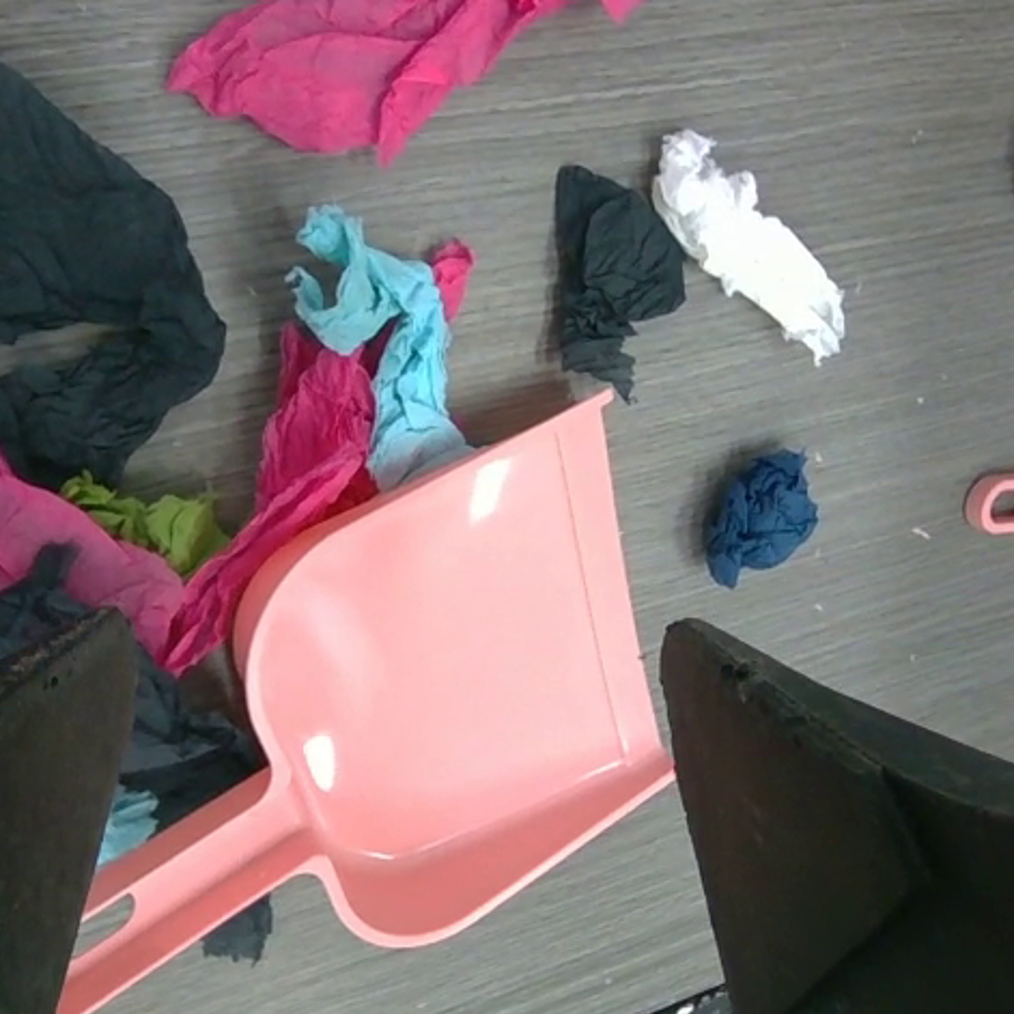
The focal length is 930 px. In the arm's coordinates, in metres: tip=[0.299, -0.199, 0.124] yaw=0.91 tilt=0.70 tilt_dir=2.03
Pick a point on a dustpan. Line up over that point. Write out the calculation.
Dustpan: at (433, 625)
Going straight down, the gripper lands at: (279, 514)
Gap right in the picture: about 0.050 m
Gap up in the picture: about -0.043 m
Picture right, in the arm's axes = (cos(yaw), sin(yaw)) = (cos(0.91), sin(0.91)) = (0.614, 0.790)
Picture up, in the arm's axes = (-sin(yaw), cos(yaw)) = (-0.790, 0.614)
Move = gap right * picture right + gap up * picture up = 0.050 * (0.614, 0.790) + (-0.043) * (-0.790, 0.614) = (0.065, 0.013) m
New position = tip + move = (0.299, -0.199) + (0.065, 0.013) = (0.364, -0.186) m
Distance to move = sqrt(0.065^2 + 0.013^2) = 0.066 m
Lined up already (within 0.02 m)? 0.066 >= 0.02, so no
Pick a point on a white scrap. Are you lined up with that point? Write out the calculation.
White scrap: at (750, 252)
Going straight down, the gripper lands at: (279, 514)
Gap right in the picture: about 0.136 m
Gap up in the picture: about 0.064 m
Picture right, in the arm's axes = (cos(yaw), sin(yaw)) = (cos(0.91), sin(0.91)) = (0.614, 0.790)
Picture up, in the arm's axes = (-sin(yaw), cos(yaw)) = (-0.790, 0.614)
Move = gap right * picture right + gap up * picture up = 0.136 * (0.614, 0.790) + 0.064 * (-0.790, 0.614) = (0.033, 0.147) m
New position = tip + move = (0.299, -0.199) + (0.033, 0.147) = (0.332, -0.052) m
Distance to move = sqrt(0.033^2 + 0.147^2) = 0.151 m
Lined up (within 0.02 m)? 0.151 >= 0.02, so no
